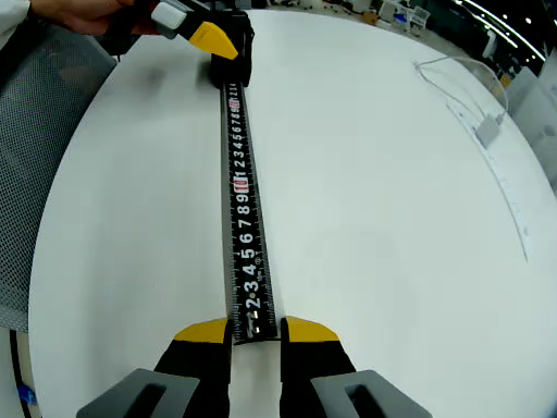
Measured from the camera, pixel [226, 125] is 19 cm away.
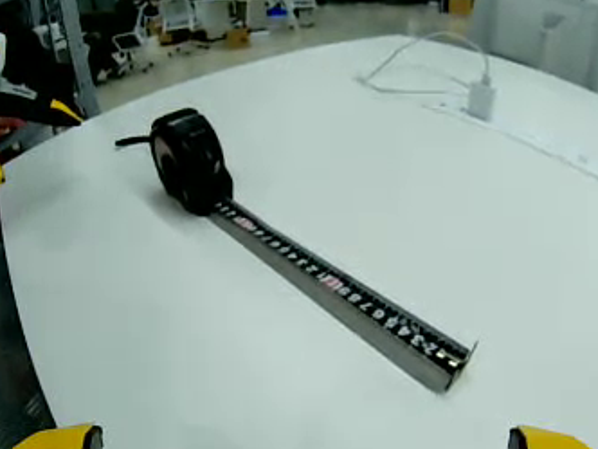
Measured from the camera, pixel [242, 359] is 21 cm away.
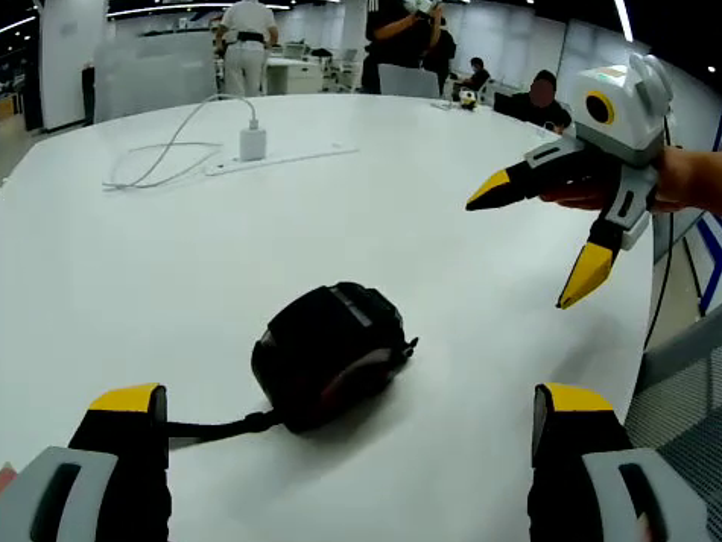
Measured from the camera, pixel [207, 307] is 25 cm away.
